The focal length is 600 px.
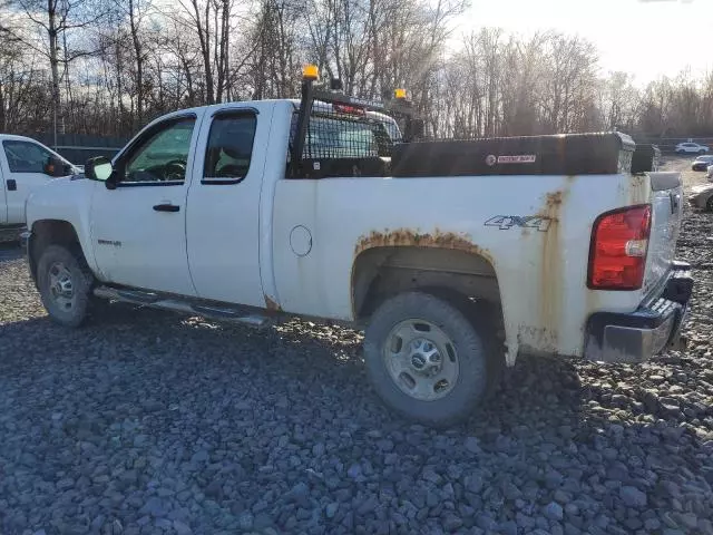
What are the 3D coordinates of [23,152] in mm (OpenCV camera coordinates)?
(-5945, -2061, 10695)

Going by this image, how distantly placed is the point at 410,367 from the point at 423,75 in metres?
33.3

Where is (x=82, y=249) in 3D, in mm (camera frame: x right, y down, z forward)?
(-2527, -170, 5527)

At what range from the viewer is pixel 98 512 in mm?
2873

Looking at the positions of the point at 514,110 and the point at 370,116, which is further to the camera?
the point at 514,110

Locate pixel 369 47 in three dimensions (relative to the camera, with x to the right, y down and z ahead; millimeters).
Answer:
(685, -11764, 31984)

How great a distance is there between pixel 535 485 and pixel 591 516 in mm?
315

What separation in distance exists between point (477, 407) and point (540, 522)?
0.93 meters

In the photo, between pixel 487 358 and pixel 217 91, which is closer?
pixel 487 358

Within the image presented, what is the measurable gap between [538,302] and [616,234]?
1.75ft

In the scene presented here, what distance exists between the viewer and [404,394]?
148 inches

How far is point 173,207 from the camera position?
4.70 meters

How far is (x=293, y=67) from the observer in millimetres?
30281

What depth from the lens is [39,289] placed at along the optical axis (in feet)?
19.6

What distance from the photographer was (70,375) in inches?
181

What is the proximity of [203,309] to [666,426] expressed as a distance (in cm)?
330

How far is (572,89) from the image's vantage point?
56500mm

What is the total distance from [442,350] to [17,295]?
590 centimetres

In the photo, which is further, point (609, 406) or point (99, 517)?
point (609, 406)

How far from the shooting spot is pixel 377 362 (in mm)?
3842

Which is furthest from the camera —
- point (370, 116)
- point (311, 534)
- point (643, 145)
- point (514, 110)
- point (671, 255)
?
point (514, 110)

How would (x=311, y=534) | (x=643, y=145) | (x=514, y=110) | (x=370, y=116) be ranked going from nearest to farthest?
(x=311, y=534) → (x=643, y=145) → (x=370, y=116) → (x=514, y=110)

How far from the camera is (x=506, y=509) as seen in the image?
2.86 metres
